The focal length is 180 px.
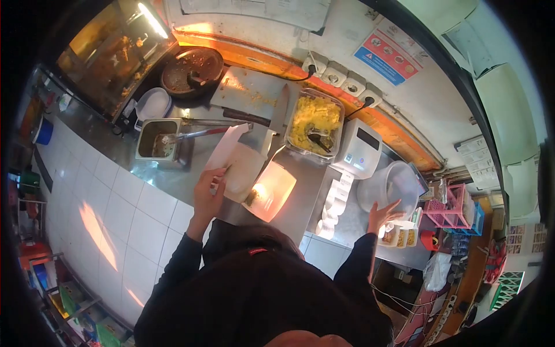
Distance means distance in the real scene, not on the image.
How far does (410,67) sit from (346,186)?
0.553 meters

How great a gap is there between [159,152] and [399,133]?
1104 mm

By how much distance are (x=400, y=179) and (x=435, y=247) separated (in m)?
0.663

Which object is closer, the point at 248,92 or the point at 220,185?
the point at 220,185

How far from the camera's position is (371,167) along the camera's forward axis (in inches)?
27.75

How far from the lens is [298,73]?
0.657 m

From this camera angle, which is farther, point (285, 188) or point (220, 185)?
point (285, 188)

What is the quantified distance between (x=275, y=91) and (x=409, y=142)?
0.733 metres

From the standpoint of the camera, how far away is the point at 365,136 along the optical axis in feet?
2.205

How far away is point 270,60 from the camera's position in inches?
25.15

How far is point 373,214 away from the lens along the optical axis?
585mm

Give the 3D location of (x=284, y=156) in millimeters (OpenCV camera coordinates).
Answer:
(15, -110, 744)

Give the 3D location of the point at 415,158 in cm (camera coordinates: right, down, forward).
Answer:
(78.1, -13.9, 80.7)

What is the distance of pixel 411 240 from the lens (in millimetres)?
865

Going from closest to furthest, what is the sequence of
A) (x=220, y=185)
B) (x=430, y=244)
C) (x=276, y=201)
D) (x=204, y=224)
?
(x=204, y=224) → (x=220, y=185) → (x=276, y=201) → (x=430, y=244)

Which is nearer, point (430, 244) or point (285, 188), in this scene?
point (285, 188)

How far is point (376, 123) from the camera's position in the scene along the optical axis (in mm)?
761

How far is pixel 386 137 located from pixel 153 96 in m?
1.161

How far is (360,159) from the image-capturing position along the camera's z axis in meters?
0.678

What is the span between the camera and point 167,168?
592 millimetres

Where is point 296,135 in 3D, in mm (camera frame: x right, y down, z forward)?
(59, -186, 681)

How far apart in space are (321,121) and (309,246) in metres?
1.108

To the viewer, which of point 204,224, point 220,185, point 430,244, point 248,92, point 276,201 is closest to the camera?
point 204,224
